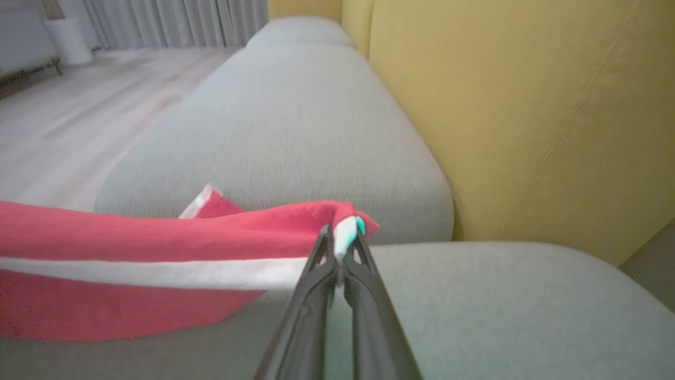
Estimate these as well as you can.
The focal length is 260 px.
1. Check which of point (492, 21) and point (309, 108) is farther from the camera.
point (309, 108)
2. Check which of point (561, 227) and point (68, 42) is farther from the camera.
point (68, 42)
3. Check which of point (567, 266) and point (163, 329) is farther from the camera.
point (567, 266)
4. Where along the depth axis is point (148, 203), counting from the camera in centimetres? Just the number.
34.8
